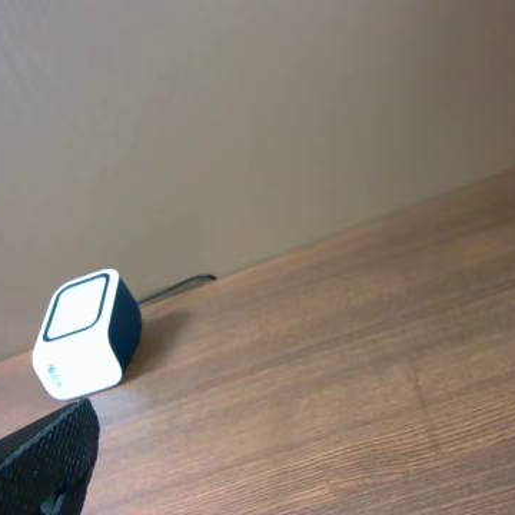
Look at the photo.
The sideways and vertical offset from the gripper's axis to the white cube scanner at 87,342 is 24 centimetres to the left and 20 centimetres down.
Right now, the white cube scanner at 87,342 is 44 centimetres from the gripper tips.
